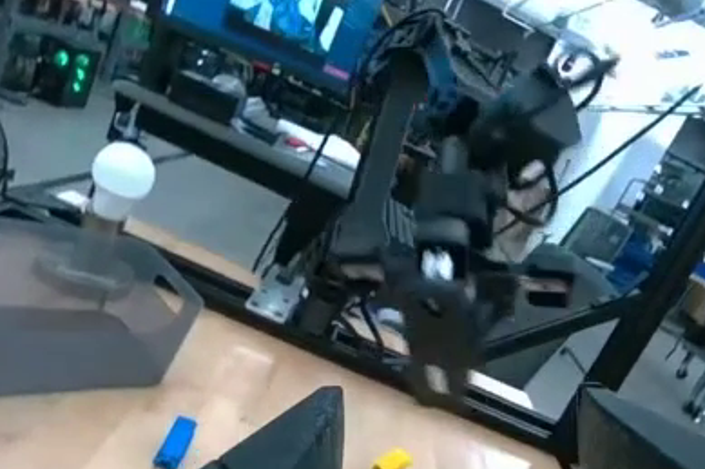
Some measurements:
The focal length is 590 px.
the grey bin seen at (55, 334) left/right from fingers: 260 millimeters to the left
